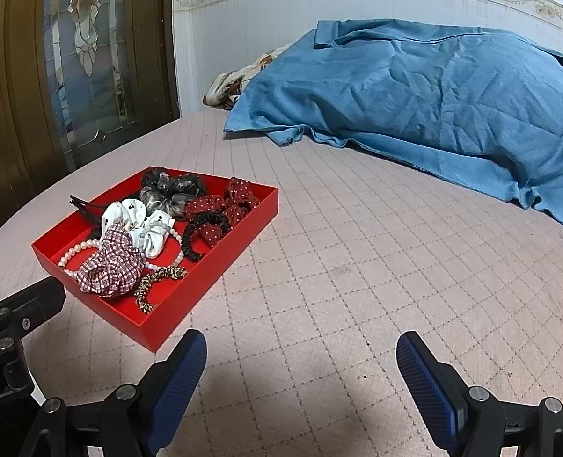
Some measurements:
Prompt: What's the length of the vector from pixel (418, 161) to pixel (132, 106) in mm?
Response: 1110

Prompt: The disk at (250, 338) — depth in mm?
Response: No disk in this image.

Prompt: Locate the blue cloth with one point.
Response: (446, 106)

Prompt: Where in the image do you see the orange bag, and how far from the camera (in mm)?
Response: Not in the image.

Prompt: What's the z-distance of the bed at (400, 269) from the camera in mm?
Response: 285

